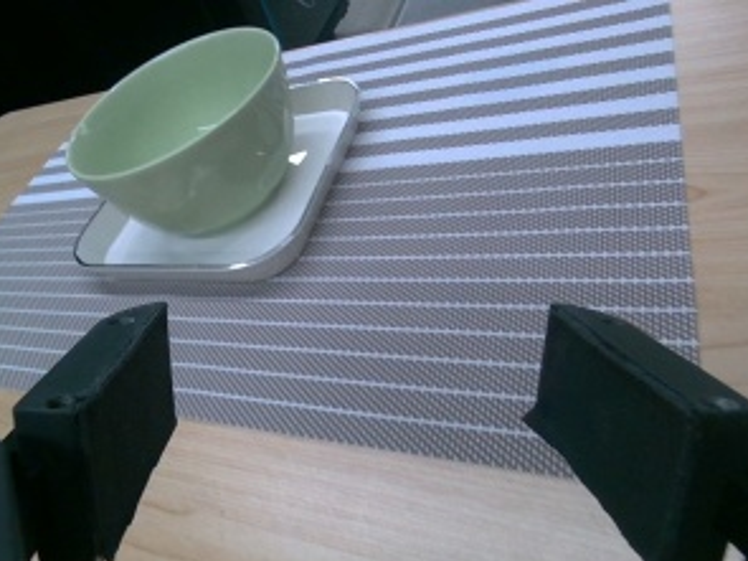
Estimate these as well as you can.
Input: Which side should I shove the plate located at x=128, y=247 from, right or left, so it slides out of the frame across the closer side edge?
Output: right
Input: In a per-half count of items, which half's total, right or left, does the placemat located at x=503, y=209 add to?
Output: right
